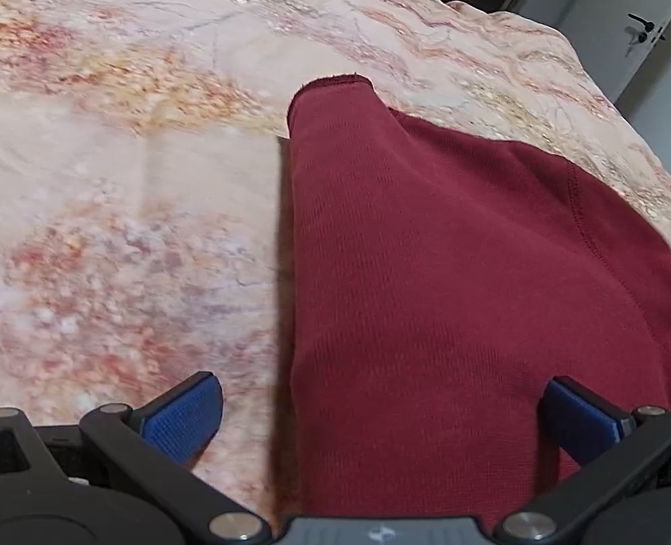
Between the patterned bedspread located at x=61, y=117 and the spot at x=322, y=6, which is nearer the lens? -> The patterned bedspread located at x=61, y=117 is closer to the camera.
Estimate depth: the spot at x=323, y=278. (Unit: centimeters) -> I'd say 15.5 cm.
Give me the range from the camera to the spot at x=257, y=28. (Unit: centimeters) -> I'd say 42.7 cm.
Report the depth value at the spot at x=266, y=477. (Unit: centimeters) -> It's about 13.9 cm away.
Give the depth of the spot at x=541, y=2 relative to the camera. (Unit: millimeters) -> 3555 mm or so.
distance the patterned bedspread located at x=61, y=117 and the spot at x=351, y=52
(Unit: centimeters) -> That's roughly 33.8 cm.
